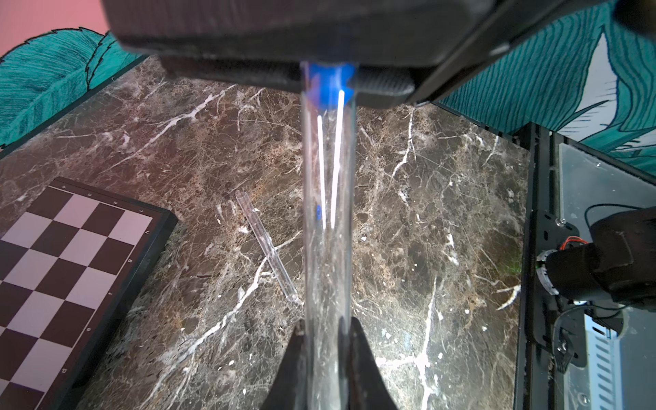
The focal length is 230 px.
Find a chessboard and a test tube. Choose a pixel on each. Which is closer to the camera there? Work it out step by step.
Chessboard: pixel (80, 249), depth ≈ 24.9 cm
Test tube: pixel (260, 232), depth ≈ 31.3 cm
Comparison: 24.9 < 31.3
Closer: chessboard
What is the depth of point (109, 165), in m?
0.323
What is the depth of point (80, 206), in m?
0.268
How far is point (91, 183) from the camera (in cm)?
30.9
